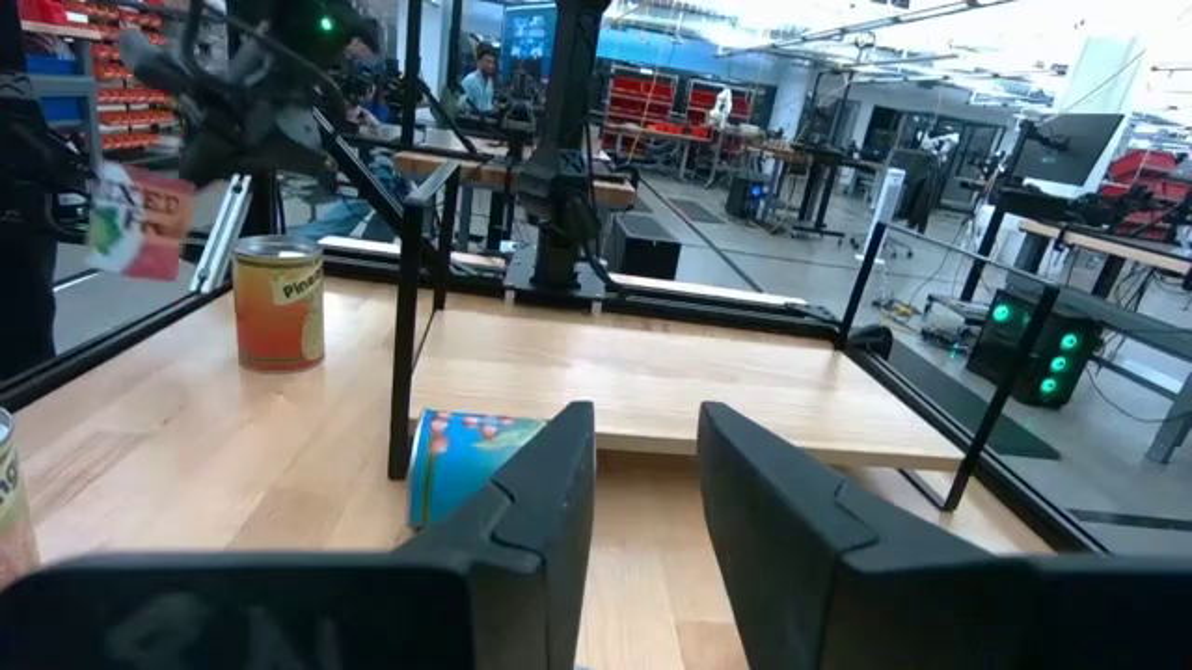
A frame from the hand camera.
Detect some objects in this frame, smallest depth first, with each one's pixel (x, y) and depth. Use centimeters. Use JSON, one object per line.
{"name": "blue can", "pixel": [455, 453], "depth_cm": 32.5}
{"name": "orange soup can", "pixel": [276, 280], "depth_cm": 46.3}
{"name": "black computer tower", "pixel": [1068, 341], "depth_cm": 286.2}
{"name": "black monitor", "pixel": [1071, 144], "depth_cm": 303.5}
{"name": "red storage bin", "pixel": [1135, 162], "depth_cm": 306.7}
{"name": "black computer tower", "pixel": [747, 192], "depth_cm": 409.3}

